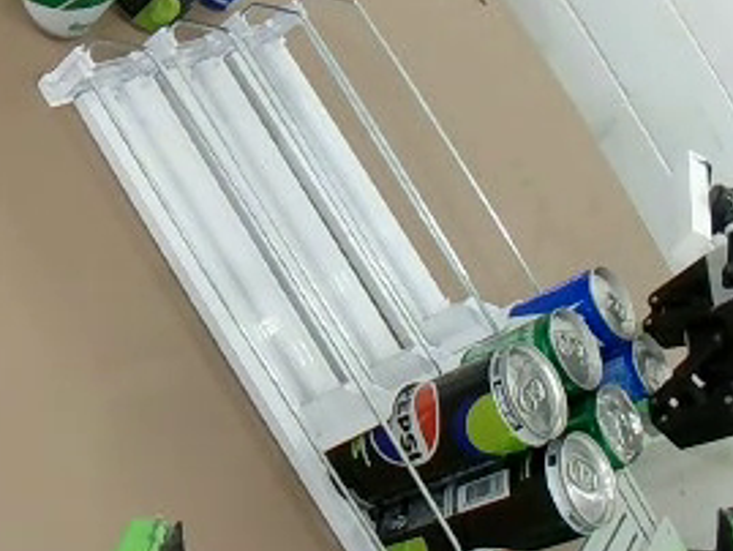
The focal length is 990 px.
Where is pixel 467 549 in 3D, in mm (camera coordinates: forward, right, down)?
(525, 56, 149)

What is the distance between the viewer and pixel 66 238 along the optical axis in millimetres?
510

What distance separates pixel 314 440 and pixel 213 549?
0.331 ft

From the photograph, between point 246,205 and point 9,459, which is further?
point 246,205

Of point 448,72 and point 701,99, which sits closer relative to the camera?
point 448,72

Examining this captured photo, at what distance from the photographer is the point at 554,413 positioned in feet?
1.645

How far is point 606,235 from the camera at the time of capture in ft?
3.343

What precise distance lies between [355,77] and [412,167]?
3.37 inches

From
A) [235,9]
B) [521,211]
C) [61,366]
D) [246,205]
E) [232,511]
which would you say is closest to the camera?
[61,366]

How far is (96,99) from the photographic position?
555 millimetres

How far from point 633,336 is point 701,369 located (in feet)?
0.176

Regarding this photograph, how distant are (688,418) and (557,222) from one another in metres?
0.379

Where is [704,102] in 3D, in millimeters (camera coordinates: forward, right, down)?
(1751, 631, -315)

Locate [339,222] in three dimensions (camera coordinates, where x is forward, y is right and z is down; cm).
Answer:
(67.6, -1.8, -3.6)

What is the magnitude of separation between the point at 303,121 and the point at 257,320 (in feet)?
0.595

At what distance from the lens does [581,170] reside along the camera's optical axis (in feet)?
3.395

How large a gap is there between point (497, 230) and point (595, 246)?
183 millimetres

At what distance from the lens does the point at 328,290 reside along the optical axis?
64.0 cm

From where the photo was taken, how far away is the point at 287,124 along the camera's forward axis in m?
0.680

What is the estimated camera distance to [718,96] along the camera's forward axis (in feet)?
5.681

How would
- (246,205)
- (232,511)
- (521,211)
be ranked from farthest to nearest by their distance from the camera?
(521,211)
(246,205)
(232,511)

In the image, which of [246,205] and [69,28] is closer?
[69,28]

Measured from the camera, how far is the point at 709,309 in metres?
0.610
